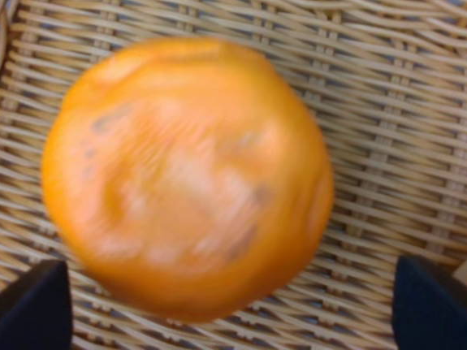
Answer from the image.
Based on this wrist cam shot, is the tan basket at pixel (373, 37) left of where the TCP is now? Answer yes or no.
No
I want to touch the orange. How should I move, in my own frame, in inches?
0.4 to the left, then 1.2 up, then 0.1 back
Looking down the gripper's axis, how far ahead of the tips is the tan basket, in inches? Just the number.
2.6
